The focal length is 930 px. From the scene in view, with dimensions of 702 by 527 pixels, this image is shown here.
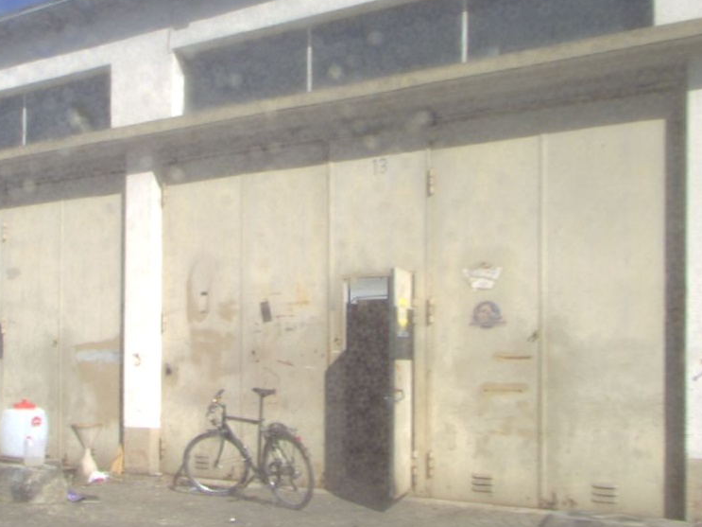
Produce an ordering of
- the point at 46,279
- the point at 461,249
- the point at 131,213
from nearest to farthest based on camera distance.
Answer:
the point at 461,249 → the point at 131,213 → the point at 46,279

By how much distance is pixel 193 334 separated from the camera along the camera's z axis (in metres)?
10.5

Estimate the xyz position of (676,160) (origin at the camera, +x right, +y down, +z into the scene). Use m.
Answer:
(2.68, -0.80, 8.53)

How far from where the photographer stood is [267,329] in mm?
10071

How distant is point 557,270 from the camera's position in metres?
8.84

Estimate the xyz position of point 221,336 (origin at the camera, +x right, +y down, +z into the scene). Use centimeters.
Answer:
(-145, 78, 1036)

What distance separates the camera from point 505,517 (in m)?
8.49

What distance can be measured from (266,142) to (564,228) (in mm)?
3331

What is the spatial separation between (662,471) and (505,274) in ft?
6.92

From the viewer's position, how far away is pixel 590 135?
348 inches

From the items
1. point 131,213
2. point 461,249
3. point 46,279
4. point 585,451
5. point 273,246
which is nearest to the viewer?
point 585,451

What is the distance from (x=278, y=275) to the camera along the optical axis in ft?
33.2

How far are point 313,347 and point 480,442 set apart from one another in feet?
6.48

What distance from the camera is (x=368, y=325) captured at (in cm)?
1592

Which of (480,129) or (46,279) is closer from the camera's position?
(480,129)

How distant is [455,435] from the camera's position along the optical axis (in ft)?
29.8

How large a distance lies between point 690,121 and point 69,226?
23.1 feet

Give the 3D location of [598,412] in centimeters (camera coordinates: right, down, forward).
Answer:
(213, 128, 857)

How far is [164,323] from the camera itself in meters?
10.7

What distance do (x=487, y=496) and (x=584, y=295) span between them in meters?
1.98

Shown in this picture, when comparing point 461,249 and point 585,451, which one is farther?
point 461,249

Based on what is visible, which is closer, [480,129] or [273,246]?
[480,129]

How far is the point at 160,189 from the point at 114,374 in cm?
223
